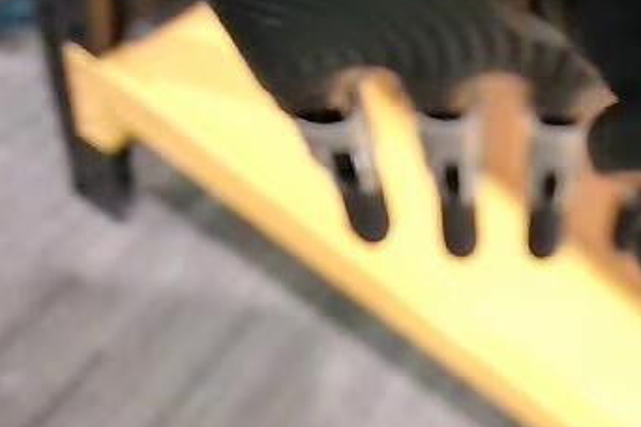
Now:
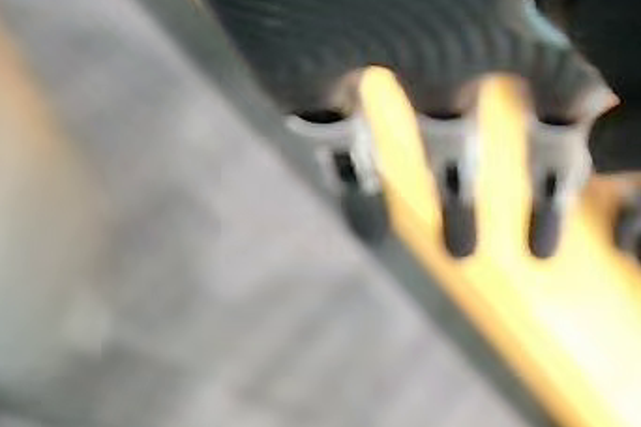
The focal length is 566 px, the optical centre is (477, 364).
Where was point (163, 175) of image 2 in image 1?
[342, 426]
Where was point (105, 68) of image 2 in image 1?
[284, 351]
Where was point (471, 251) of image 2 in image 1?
on the gripper
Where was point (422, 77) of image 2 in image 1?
on the gripper
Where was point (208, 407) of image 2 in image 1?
out of view
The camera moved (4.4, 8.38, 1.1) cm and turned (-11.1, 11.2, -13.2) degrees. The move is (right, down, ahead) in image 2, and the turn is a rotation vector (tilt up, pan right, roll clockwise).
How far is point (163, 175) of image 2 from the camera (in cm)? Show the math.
In image 1: (342, 426)
Lens distortion: small
With the camera's turn undone = (342, 426) rotated by (11.1, -11.2, 13.2) degrees = (219, 269)
Disparity in y = 269 − 175 = 94 px
Pixels from centre = 269 − 364 = -95 px
Depth = (focal length × move down − pixels from centre × move ahead) / disparity = (566 × 8.38 − (-95) × 1.1) / 94 = (4743.08 − (-104.5)) / 94 = 4847.58 / 94 = 51.6 cm
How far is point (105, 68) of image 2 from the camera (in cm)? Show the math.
In image 1: (284, 351)
Lens distortion: small
With the camera's turn undone = (284, 351) rotated by (11.1, -11.2, 13.2) degrees = (164, 170)
Disparity in y = 170 − 68 = 102 px
Pixels from centre = 170 − 364 = -194 px
Depth = (focal length × move down − pixels from centre × move ahead) / disparity = (566 × 8.38 − (-194) × 1.1) / 102 = (4743.08 − (-213.4)) / 102 = 4956.48 / 102 = 48.6 cm
